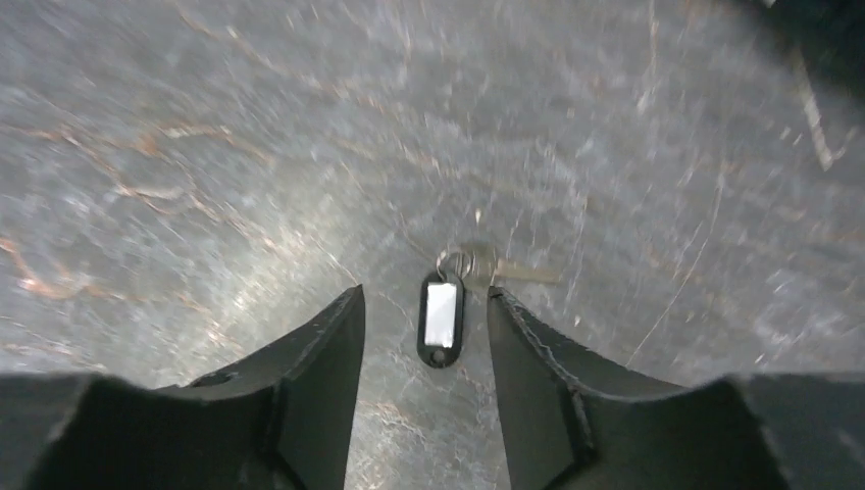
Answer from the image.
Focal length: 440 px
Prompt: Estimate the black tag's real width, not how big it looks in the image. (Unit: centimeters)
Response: 2.2 centimeters

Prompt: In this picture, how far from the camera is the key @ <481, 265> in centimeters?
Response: 22.5 centimeters

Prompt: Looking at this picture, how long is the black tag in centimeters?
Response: 4.3 centimeters

